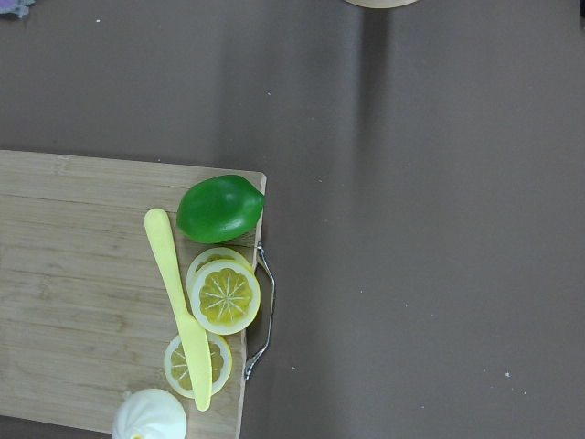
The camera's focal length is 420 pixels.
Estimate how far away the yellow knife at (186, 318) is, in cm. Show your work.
Actual size: about 16.7 cm
Opposite edges: (155, 209), (210, 400)
Size in the image = sqrt((210 - 155)^2 + (400 - 209)^2) = 199 px
Depth = focal length * actual size / size in the image = 420 * 16.7 / 199 = 35.2 cm
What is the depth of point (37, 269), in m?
0.379
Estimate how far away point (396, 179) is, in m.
0.366
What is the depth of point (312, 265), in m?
0.369
